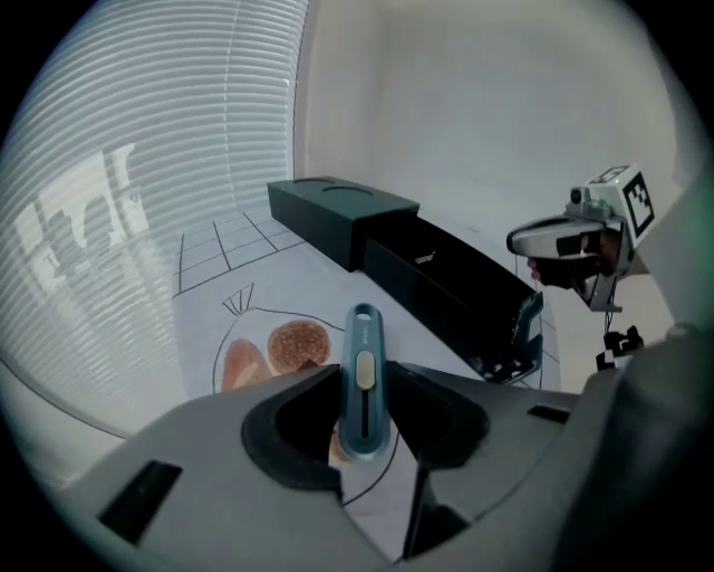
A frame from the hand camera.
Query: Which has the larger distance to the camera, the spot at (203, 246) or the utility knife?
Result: That's the spot at (203, 246).
